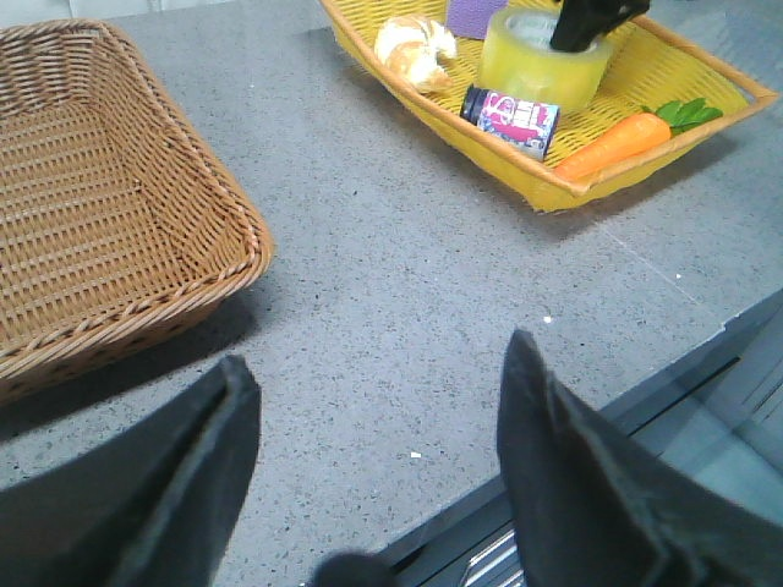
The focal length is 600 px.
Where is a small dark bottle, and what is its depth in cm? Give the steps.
Pixel: (508, 116)
Endpoints: (462, 104), (553, 134)
Span in pixels = sqrt((553 - 462)^2 + (134 - 104)^2) = 96 px
True span ≈ 7.8 cm
Depth = focal length * true span / span in pixels = 600 * 7.8 / 96 = 48.8 cm
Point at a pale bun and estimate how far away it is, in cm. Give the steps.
Pixel: (416, 50)
Endpoints: (385, 23), (446, 70)
Span in pixels = sqrt((446 - 385)^2 + (70 - 23)^2) = 77 px
True span ≈ 7.3 cm
Depth = focal length * true span / span in pixels = 600 * 7.3 / 77 = 56.9 cm
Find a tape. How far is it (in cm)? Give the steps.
Pixel: (538, 67)
Endpoints: (486, 37), (604, 75)
Span in pixels = sqrt((604 - 486)^2 + (75 - 37)^2) = 124 px
True span ≈ 10.9 cm
Depth = focal length * true span / span in pixels = 600 * 10.9 / 124 = 52.7 cm
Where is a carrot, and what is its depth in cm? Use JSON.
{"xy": [618, 146], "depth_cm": 49.1}
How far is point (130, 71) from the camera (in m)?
0.458
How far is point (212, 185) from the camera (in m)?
0.369
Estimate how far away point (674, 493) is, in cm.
7.2
